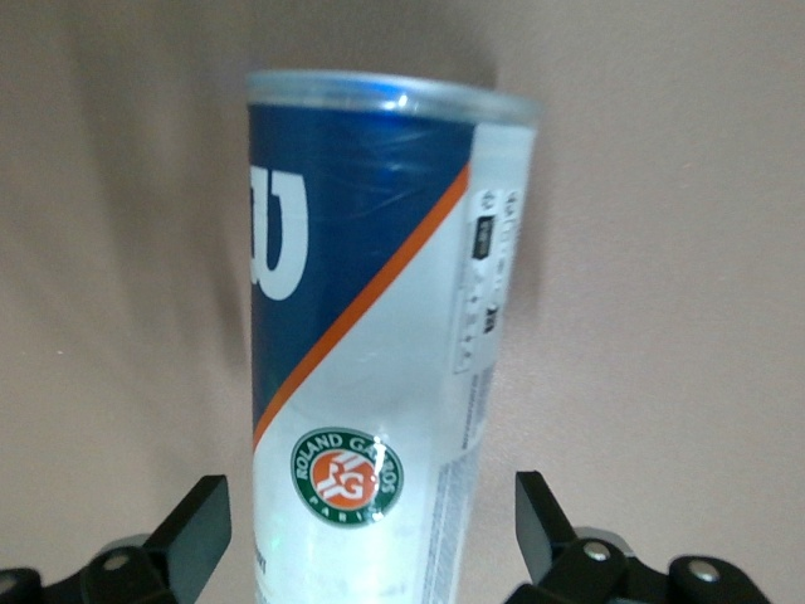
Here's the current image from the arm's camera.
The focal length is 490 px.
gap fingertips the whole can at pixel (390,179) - 4.1 inches.
